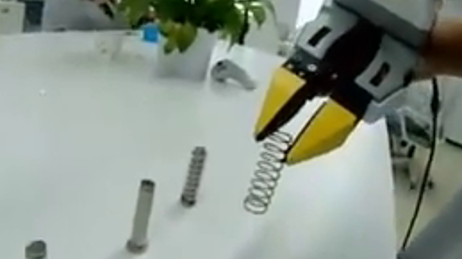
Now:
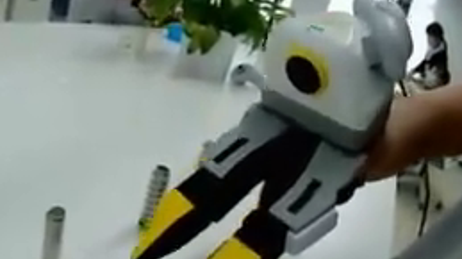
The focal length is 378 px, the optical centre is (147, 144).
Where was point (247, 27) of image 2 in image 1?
[223, 22]
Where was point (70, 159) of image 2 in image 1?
[51, 179]
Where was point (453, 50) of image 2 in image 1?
hidden
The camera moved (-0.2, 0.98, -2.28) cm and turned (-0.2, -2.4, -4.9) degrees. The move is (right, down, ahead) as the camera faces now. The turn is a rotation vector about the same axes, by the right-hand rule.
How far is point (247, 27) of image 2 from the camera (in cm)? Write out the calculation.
Match in image 1: (223, 22)
Lens distortion: too large to triangulate
Depth by eye ~ 87.5 cm
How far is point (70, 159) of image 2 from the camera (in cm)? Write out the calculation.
Match in image 1: (51, 179)
Lens distortion: small
With the camera's turn undone = (51, 179) rotated by (0.2, 2.4, 4.9) degrees = (65, 170)
Shift in y = 170 - 159 = 11 px
Pixels from centre = 170 - 144 = 26 px
Depth = (focal length * move down - pixels from centre * move ahead) / shift = (378 * 0.98 - 26 * (-2.28)) / 11 = (370.44 - (-59.28)) / 11 = 429.72 / 11 = 39.1 cm
